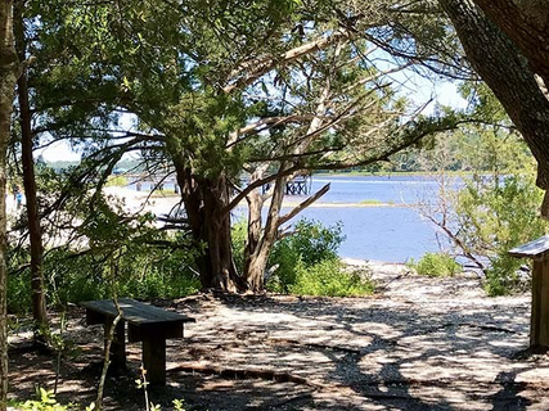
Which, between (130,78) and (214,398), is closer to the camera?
(214,398)

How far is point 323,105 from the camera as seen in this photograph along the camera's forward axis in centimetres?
1164

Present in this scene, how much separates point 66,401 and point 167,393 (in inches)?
29.4

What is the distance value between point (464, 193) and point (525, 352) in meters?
9.36

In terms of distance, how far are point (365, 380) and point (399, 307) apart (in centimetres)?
425

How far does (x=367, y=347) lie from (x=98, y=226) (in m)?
4.69

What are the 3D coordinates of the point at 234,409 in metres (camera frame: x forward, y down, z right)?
(5.33, 1.43, -0.28)

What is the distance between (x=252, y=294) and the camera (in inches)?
449

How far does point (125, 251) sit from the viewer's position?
11.8 ft

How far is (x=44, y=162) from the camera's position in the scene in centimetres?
947

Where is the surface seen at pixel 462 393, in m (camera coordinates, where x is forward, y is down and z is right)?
(5.93, 1.46, 1.45)

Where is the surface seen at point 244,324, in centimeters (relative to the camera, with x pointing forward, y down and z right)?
(879, 137, -34)

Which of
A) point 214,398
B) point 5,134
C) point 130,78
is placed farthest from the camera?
point 130,78

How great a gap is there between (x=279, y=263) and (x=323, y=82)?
391cm

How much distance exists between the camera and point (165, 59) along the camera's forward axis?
587cm

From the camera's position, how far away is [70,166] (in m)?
9.80

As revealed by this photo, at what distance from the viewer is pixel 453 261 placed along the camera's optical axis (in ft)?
54.4

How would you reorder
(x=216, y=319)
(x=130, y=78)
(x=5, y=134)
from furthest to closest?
1. (x=216, y=319)
2. (x=130, y=78)
3. (x=5, y=134)

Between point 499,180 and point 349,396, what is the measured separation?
38.3ft

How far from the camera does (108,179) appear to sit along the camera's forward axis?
33.0 ft

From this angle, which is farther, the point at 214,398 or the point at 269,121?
the point at 269,121

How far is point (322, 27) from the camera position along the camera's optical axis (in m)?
9.92
